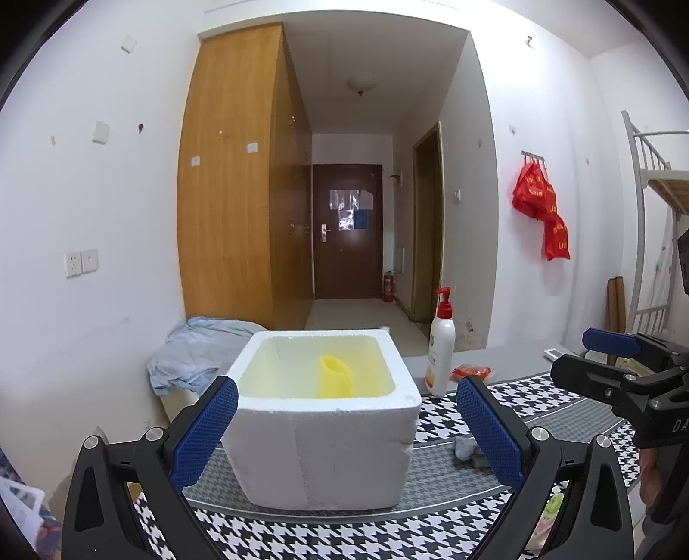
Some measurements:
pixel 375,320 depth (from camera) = 3.10 m
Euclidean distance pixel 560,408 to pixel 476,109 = 1.74 m
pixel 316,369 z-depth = 0.35 m
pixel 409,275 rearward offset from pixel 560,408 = 2.74 m
